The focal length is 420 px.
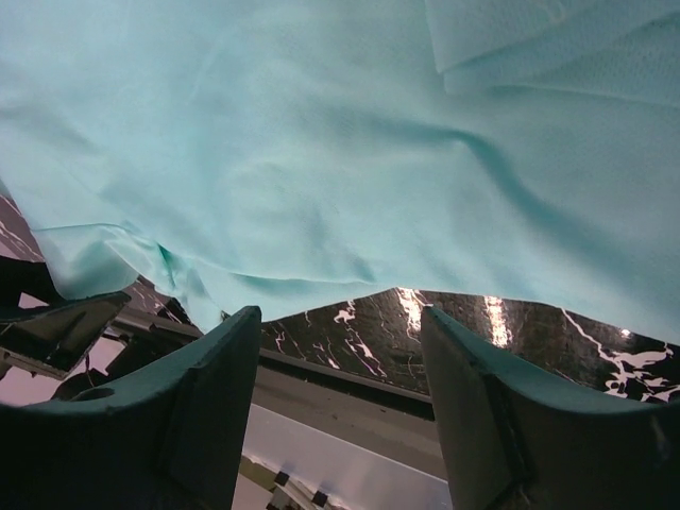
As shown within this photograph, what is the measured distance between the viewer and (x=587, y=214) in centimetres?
13.8

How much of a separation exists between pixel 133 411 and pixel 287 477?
95.1 centimetres

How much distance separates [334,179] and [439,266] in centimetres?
5.9

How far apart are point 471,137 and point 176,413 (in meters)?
0.119

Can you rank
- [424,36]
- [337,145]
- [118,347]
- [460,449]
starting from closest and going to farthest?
[460,449] < [424,36] < [337,145] < [118,347]

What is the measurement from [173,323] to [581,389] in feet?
1.621

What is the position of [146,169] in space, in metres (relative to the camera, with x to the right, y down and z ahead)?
(-0.115, -0.052, 0.240)

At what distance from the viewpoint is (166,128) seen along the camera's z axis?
0.699ft

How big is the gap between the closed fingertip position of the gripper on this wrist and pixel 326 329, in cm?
16.5

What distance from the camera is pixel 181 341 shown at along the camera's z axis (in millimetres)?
535

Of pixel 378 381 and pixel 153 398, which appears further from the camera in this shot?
pixel 378 381

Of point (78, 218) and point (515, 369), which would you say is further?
point (78, 218)

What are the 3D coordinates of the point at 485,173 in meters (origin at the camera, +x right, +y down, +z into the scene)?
(0.049, -0.030, 0.145)

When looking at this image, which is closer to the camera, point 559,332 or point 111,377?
point 559,332

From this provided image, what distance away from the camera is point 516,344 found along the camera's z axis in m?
0.214

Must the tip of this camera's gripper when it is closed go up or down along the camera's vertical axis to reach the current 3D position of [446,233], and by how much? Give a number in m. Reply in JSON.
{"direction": "up", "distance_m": 0.030}

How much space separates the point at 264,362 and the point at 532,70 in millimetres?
391

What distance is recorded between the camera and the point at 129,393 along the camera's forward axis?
0.074 meters

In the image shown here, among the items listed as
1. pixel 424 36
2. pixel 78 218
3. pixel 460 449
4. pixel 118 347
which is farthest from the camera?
pixel 118 347

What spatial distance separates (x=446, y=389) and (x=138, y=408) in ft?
0.260

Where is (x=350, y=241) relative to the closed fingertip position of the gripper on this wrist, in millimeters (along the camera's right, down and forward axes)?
(4, -28, 45)

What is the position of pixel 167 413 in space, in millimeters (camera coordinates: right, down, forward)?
(-30, 27, 71)

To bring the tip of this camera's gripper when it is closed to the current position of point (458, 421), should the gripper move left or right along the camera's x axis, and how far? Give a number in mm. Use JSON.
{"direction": "right", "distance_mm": 30}

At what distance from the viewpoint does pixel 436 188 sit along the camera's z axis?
15.9 centimetres

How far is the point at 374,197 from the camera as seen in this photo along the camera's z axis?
0.571 feet

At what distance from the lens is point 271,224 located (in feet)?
0.673

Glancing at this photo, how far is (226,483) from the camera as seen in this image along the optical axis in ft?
0.347
